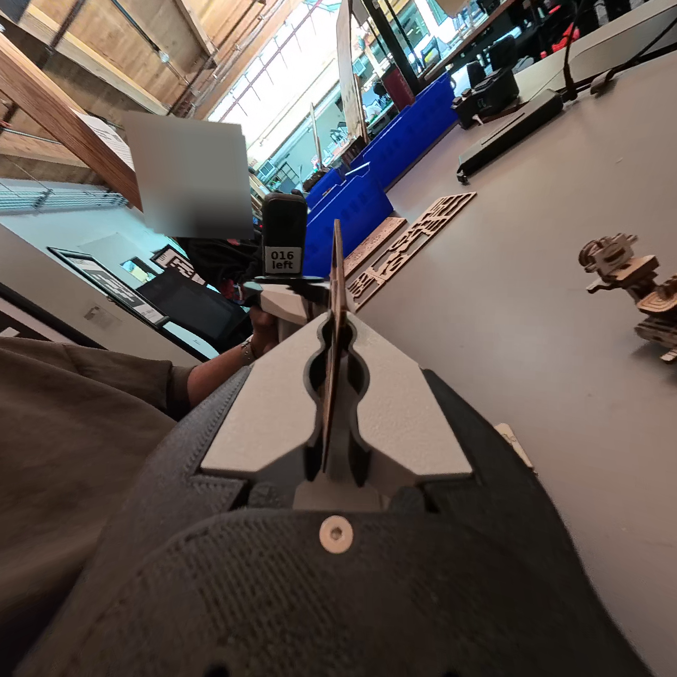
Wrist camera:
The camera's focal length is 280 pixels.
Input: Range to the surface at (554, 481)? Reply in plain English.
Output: It's roughly 0.129m from the lens.
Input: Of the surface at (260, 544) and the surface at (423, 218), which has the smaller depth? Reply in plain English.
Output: That's the surface at (260, 544).
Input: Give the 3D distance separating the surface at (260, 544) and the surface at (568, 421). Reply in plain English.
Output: Roughly 0.157m.
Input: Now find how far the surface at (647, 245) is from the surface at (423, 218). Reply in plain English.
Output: Roughly 0.309m in a straight line.
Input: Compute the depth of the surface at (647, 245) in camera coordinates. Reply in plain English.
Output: It's roughly 0.172m from the lens.
